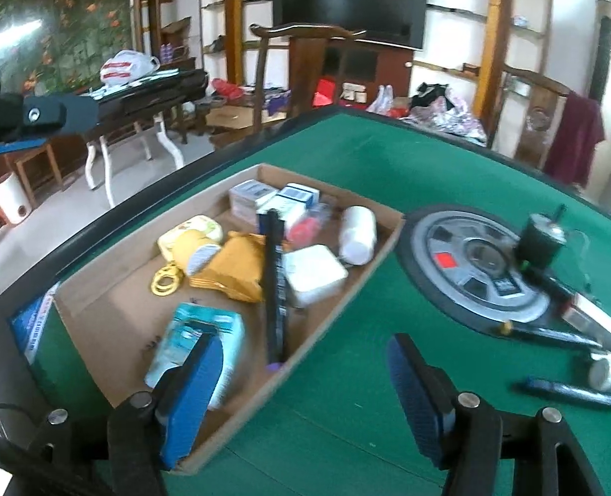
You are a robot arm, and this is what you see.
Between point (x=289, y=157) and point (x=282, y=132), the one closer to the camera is point (x=289, y=157).
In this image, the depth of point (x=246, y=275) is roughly 24 cm.
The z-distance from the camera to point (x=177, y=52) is 244 cm.
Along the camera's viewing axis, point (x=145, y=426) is 6 cm out.
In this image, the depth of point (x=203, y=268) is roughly 26 cm.
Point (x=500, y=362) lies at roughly 21 cm from the camera.
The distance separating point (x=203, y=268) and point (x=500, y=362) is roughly 27 cm.
